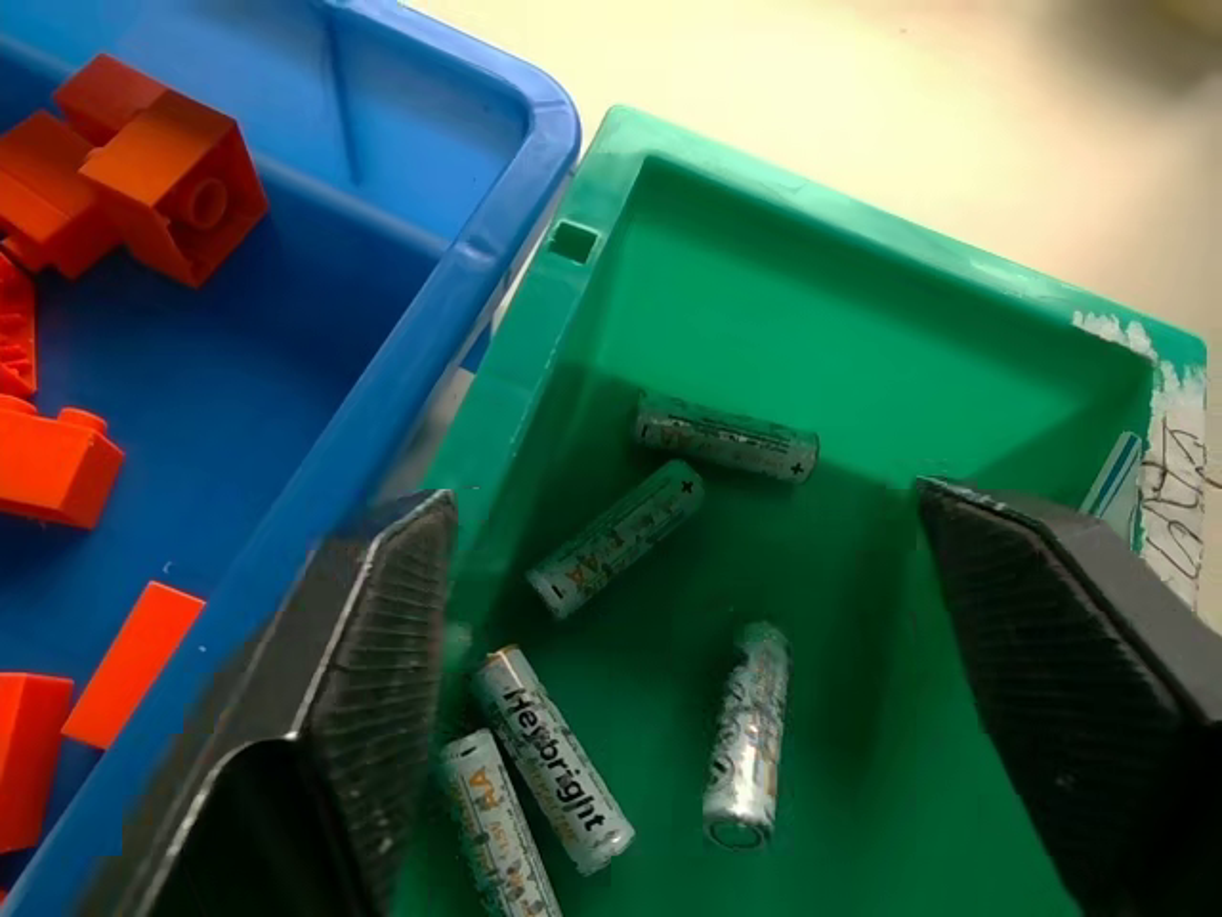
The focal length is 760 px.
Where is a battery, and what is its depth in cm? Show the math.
Pixel: (531, 730)
Edges: (487, 659), (611, 858)
Span in the image = sqrt((611 - 487)^2 + (858 - 659)^2) = 234 px
Physical span ≈ 4.5 cm
Distance = focal length * physical span / span in the image = 760 * 4.5 / 234 = 14.6 cm
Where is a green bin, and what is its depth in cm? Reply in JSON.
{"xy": [701, 276], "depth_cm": 16.5}
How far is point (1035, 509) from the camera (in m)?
0.079
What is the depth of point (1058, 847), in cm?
7.1
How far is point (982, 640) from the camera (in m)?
0.085
